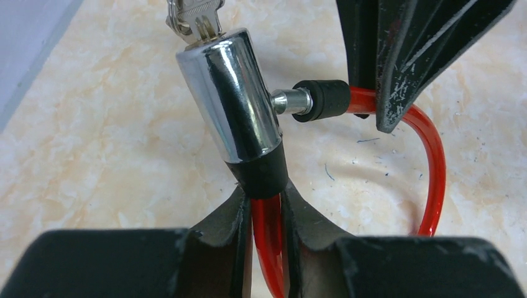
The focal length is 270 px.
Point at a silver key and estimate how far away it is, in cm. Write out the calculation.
Pixel: (192, 21)
Endpoints: (166, 22), (219, 22)
Size in pixels = 219 − 166 = 53 px
True size ≈ 1.7 cm
Distance = focal length × true size ÷ size in pixels = 270 × 1.7 ÷ 53 = 8.7 cm
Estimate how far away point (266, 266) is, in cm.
12.8
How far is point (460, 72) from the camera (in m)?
0.299
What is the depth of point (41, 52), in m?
0.310
